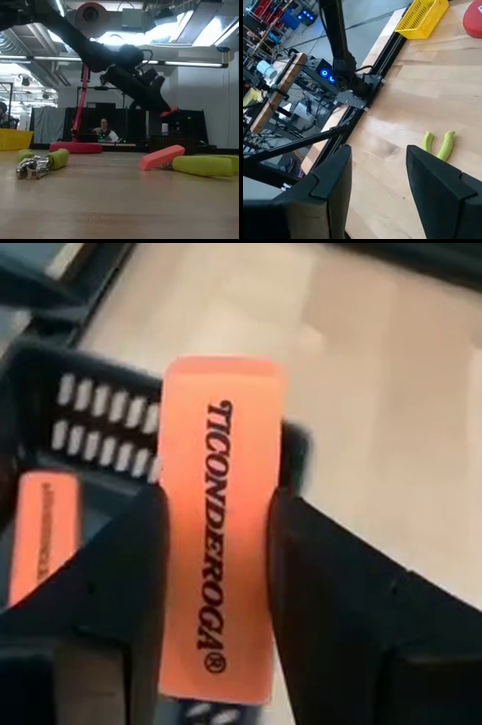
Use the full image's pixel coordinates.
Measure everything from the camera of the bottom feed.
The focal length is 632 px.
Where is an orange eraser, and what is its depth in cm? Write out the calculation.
Position in the image: (218, 518)
Edges: (220, 356), (220, 702)
Apparent span = 702 - 356 = 346 px
Physical span ≈ 5.6 cm
Distance from the camera = focal length · physical span / apparent span = 632 · 5.6 / 346 = 10.2 cm
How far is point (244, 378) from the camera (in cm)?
10.4
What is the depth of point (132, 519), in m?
0.091
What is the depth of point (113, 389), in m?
0.239
